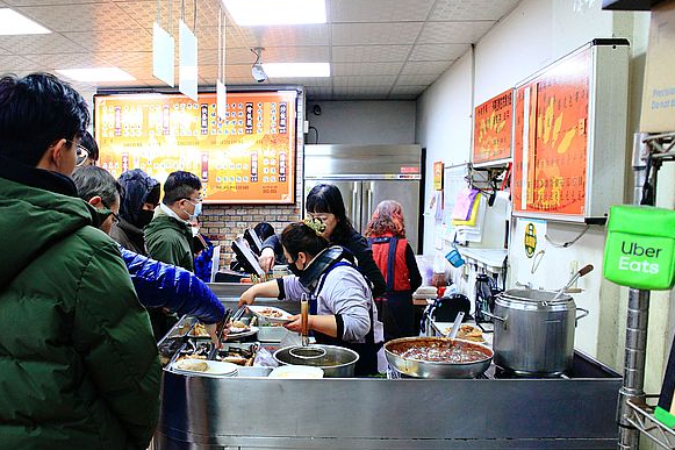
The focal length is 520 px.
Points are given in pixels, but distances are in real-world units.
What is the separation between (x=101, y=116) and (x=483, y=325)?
17.0 feet

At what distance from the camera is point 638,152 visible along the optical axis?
3.52ft

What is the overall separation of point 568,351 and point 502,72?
2.66 m

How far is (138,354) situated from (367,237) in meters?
3.22

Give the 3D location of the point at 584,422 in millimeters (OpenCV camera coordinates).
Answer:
(813, 650, 1735)

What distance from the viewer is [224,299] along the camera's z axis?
10.1ft

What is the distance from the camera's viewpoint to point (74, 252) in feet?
3.85

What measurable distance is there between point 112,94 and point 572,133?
5623 millimetres

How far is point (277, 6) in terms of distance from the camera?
3720 millimetres

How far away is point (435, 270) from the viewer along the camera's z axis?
5.60 metres

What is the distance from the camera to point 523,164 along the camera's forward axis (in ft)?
8.60

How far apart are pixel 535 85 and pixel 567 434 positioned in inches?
60.9

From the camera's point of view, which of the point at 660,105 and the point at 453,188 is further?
the point at 453,188

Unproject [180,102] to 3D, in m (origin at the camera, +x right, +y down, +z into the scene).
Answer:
(-1.87, -1.45, 6.16)

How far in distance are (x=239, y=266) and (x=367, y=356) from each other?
2553mm

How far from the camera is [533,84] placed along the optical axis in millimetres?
2490

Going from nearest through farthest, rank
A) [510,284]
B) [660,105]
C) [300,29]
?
[660,105]
[510,284]
[300,29]

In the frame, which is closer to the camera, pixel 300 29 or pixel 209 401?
pixel 209 401

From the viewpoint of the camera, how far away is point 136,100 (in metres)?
6.18

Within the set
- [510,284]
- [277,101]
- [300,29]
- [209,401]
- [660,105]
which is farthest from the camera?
[277,101]

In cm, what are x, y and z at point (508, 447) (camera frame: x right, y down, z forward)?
(56, 73, 172)

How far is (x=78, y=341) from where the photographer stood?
3.89 feet

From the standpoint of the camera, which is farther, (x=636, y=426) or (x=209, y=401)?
(x=209, y=401)
